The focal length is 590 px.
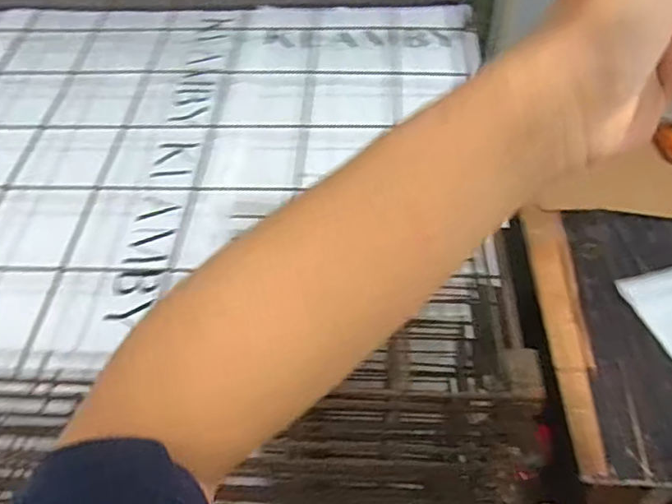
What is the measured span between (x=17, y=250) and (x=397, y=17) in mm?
559

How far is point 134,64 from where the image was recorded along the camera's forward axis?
0.76 meters

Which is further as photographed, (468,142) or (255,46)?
(255,46)

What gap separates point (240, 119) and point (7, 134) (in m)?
0.28

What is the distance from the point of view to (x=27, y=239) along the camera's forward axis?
611mm

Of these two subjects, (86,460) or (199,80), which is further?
(199,80)

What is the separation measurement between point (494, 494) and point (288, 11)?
3.644 feet

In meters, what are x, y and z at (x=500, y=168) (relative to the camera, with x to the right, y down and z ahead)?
(0.060, -0.031, 0.219)

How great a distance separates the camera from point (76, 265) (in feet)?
1.80

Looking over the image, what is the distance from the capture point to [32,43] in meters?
0.79

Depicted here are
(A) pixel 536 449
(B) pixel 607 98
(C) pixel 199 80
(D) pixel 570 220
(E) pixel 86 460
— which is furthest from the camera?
(A) pixel 536 449

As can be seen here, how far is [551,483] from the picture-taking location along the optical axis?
128.3 centimetres

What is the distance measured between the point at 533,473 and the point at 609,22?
50.64 inches

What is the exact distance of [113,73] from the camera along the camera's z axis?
750 mm

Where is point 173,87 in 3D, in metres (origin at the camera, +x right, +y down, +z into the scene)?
(-0.197, -0.199, 0.725)

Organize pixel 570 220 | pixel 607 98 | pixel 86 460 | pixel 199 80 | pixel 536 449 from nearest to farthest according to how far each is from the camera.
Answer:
pixel 607 98 < pixel 86 460 < pixel 199 80 < pixel 570 220 < pixel 536 449

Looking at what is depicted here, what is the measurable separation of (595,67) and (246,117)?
20.45 inches

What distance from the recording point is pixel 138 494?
0.775 feet

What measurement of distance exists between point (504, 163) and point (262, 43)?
2.114 feet

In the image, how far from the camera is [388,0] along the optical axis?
2.742 feet

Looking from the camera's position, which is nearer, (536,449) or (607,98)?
(607,98)

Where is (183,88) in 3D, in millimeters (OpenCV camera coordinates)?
(-185, -198, 725)

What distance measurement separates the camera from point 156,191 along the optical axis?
62.1cm
